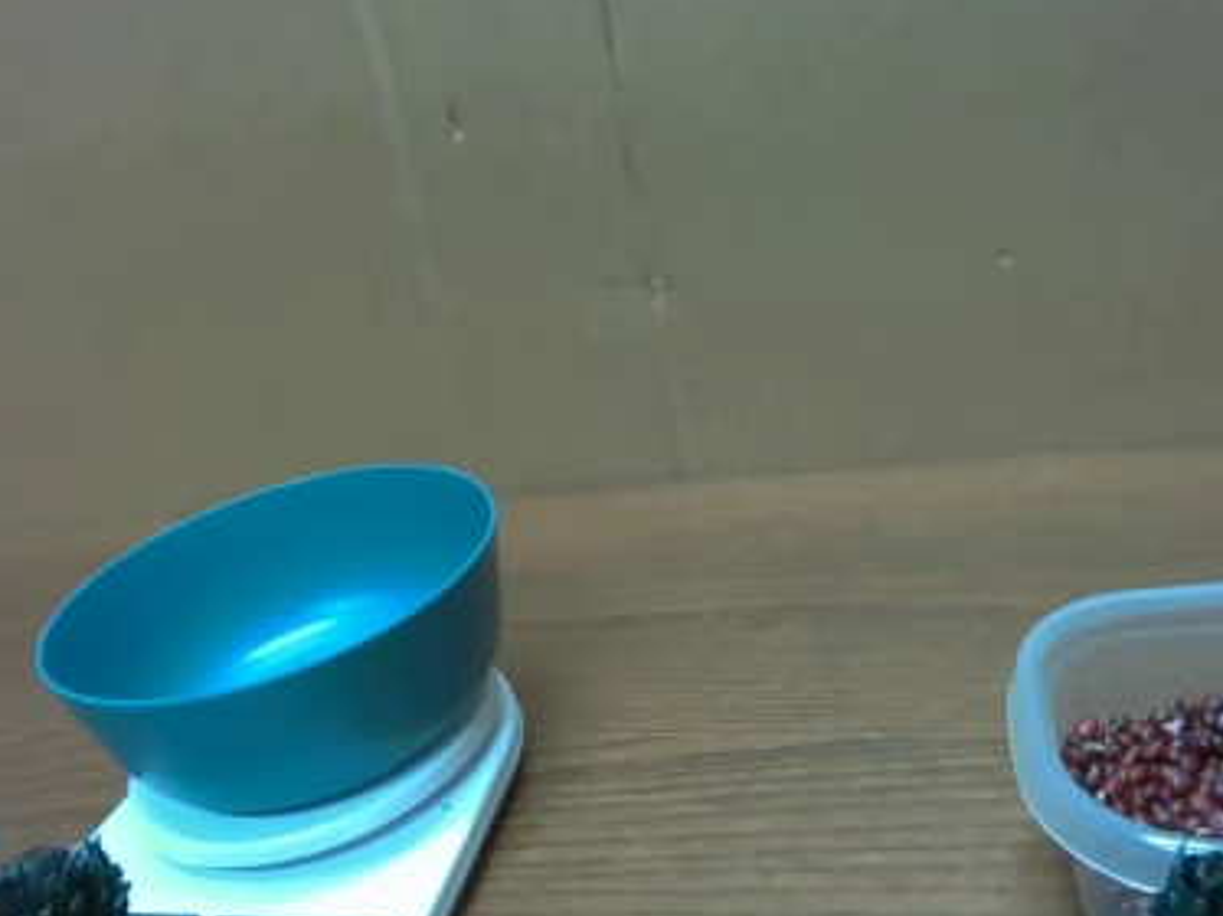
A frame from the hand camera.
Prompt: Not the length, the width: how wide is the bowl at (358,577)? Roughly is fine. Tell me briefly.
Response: 14 cm wide.

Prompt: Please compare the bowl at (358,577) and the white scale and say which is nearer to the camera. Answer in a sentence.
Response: The white scale is closer to the camera.

